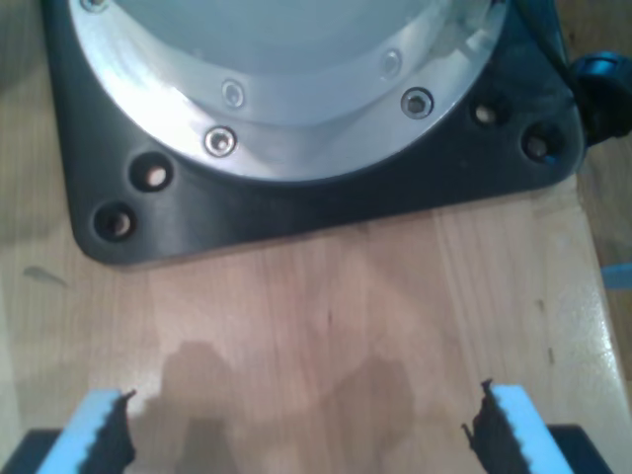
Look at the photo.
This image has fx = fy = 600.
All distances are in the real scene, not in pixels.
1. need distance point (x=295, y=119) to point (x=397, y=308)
It's about 67 millimetres.
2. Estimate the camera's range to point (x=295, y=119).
Estimated at 131 millimetres.
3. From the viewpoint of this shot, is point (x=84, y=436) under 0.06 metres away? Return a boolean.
False
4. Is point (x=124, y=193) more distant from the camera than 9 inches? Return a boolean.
False
